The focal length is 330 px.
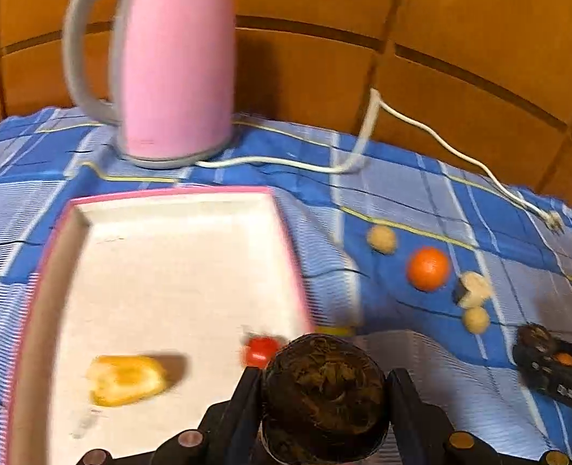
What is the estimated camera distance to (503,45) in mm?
378

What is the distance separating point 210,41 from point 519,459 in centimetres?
37.3

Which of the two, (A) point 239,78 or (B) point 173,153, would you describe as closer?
(B) point 173,153

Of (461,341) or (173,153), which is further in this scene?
(173,153)

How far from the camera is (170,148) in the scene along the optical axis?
1.123 feet

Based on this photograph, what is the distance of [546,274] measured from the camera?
0.33 m

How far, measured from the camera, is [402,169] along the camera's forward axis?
1.460 feet

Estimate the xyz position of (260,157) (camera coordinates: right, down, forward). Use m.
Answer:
(-0.030, -0.087, 0.374)

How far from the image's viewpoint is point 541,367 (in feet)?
0.62

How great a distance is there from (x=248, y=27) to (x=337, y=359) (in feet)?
1.60

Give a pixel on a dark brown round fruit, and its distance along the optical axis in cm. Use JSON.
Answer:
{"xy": [327, 414], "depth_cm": 8.9}

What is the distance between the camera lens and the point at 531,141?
46.5 cm

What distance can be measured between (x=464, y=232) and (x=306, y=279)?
8.88 inches

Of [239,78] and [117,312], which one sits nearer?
[117,312]

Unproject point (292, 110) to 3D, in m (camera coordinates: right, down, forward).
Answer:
(0.006, -0.195, 0.507)

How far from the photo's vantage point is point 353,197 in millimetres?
363

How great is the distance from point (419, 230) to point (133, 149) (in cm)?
33.0

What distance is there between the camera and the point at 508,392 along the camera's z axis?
0.657ft

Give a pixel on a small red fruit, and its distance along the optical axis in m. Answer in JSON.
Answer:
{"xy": [260, 350], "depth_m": 0.179}
